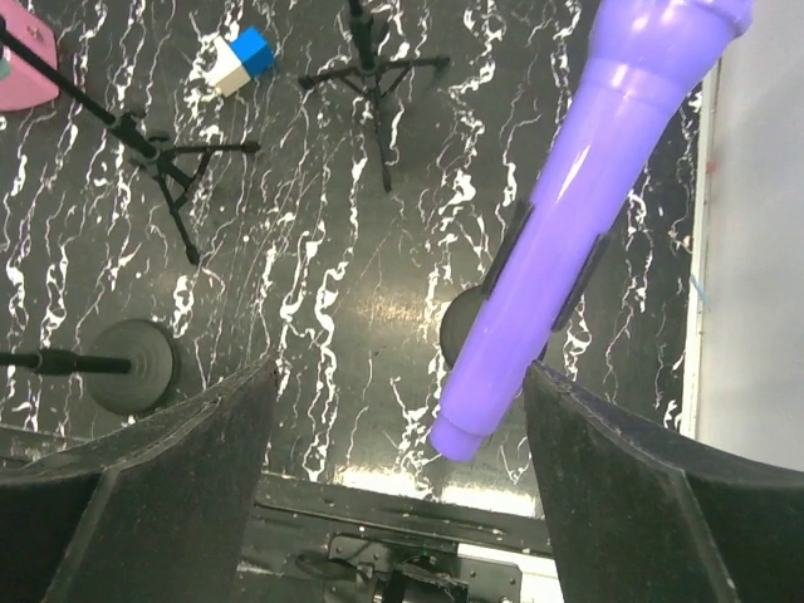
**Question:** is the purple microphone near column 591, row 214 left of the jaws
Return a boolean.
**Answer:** False

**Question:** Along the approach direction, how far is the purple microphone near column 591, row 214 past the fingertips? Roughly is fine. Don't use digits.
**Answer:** Six centimetres.

